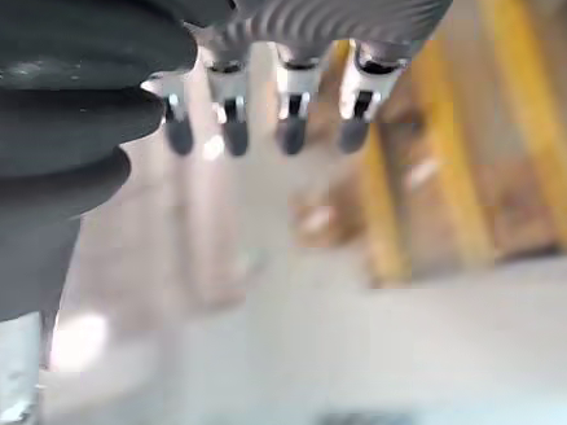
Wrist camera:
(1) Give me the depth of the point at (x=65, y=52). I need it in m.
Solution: It's roughly 0.049m from the lens.
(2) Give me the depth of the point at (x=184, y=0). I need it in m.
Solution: It's roughly 0.061m from the lens.
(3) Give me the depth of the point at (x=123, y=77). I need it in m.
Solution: It's roughly 0.067m from the lens.
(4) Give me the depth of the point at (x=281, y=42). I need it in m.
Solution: It's roughly 0.121m from the lens.
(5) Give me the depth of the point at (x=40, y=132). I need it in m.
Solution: It's roughly 0.058m from the lens.
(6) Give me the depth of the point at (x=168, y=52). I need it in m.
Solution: It's roughly 0.068m from the lens.
